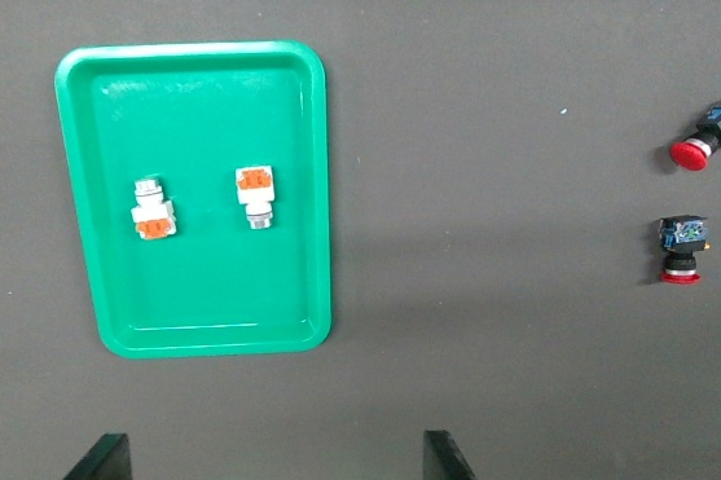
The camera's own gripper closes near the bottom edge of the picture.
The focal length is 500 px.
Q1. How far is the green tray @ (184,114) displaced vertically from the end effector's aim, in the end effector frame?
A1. Up by 19.9 cm

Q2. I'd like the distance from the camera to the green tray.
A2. Around 52.4 cm

